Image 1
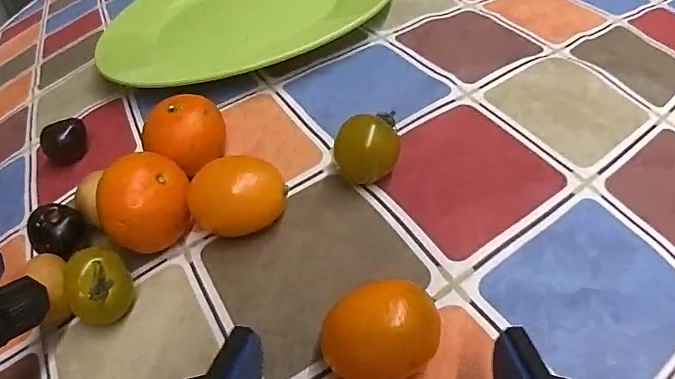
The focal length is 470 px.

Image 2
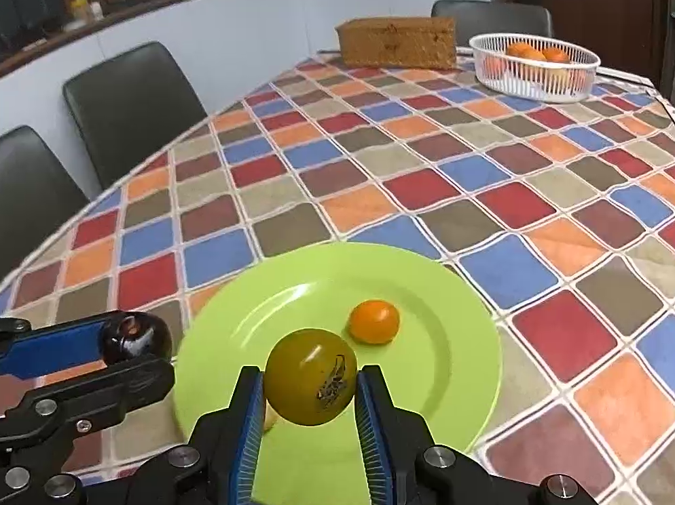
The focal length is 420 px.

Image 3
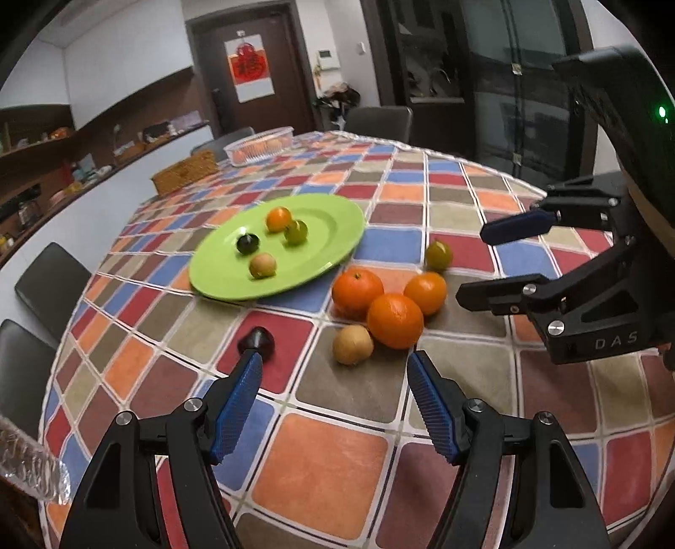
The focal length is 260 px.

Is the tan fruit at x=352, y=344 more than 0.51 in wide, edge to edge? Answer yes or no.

Yes.

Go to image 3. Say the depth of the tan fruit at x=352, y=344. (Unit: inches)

Roughly 6.4 in.

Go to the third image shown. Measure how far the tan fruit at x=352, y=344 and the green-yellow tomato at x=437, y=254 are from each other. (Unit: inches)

Roughly 4.6 in in a straight line.

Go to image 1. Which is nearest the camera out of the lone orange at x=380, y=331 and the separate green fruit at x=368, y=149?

That's the lone orange.

